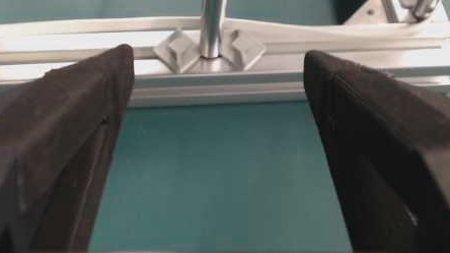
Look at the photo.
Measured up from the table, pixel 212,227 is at 0.0 cm.
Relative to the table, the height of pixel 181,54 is 3.4 cm.
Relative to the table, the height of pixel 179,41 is 3.4 cm.
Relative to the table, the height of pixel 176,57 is 3.3 cm.
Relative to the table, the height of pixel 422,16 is 3.1 cm.
